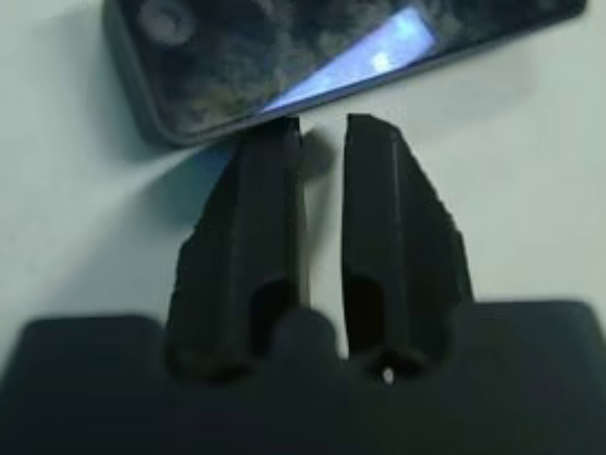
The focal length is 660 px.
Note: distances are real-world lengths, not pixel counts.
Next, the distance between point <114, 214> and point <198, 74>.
0.028 metres.
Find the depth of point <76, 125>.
0.105 metres.
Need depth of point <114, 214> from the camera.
0.107 metres.
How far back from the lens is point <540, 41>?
0.141 metres.
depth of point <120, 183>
0.108 metres.
